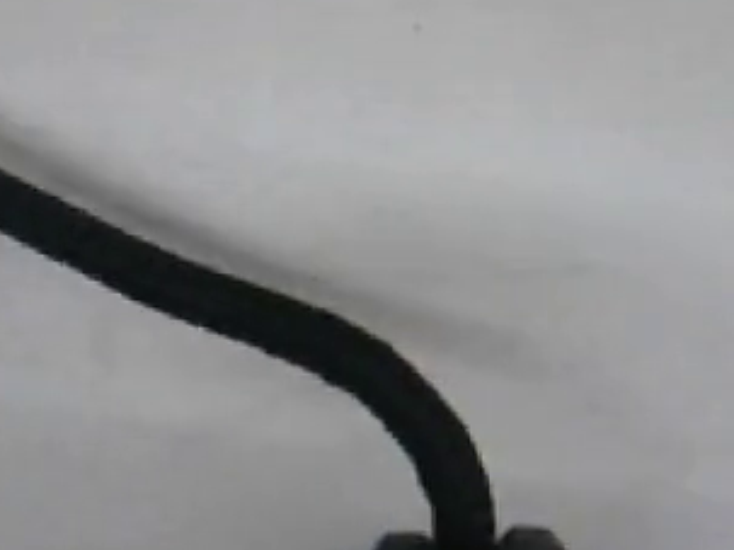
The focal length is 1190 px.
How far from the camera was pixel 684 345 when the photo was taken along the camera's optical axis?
178 millimetres

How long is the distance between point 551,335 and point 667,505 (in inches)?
1.23

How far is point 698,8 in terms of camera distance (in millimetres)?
179

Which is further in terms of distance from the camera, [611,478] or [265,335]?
[611,478]

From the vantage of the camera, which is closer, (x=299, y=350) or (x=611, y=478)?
(x=299, y=350)

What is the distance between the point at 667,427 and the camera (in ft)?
0.583

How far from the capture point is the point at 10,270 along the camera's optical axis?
0.183 m

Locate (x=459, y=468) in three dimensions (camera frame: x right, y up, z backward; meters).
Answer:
(0.009, -0.020, -0.120)

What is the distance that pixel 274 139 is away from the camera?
18.1 centimetres

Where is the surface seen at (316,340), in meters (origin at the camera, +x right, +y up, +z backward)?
(-0.006, -0.008, -0.141)

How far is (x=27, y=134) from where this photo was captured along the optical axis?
183 millimetres

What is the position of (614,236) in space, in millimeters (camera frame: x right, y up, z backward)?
(37, 6, -179)

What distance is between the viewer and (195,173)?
182 millimetres

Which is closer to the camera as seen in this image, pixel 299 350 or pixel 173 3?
pixel 299 350

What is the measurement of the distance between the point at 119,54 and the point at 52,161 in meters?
0.019

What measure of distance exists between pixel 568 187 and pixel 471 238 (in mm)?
16

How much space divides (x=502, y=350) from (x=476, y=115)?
3.6 cm

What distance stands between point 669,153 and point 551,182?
0.060 ft

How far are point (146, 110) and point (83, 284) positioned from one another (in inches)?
1.09

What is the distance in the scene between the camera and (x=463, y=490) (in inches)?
4.69

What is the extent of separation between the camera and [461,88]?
18.0 cm
